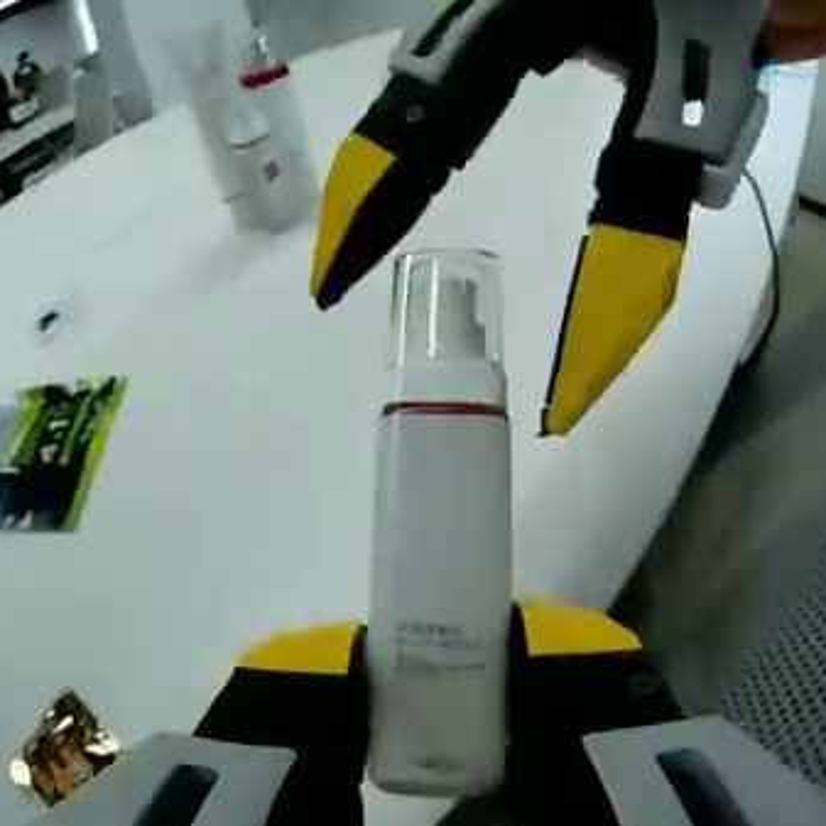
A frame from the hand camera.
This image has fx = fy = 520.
Q1. Tell me how wide the white bottle at 444,459 is. Measure in cm. No need to be exact.
A1. around 3 centimeters

